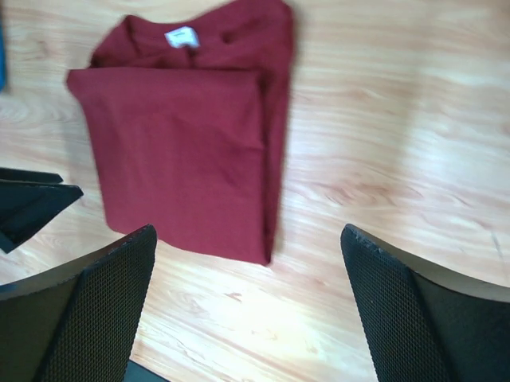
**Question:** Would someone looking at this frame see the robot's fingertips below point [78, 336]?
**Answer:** No

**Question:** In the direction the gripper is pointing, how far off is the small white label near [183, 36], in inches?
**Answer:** 8.8 in

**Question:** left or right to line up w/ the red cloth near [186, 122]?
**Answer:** Left

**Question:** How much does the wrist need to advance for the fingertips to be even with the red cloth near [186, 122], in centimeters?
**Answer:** 16.5 cm

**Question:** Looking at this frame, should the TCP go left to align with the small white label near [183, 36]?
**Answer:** Yes

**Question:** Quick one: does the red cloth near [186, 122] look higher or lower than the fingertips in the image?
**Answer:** Higher

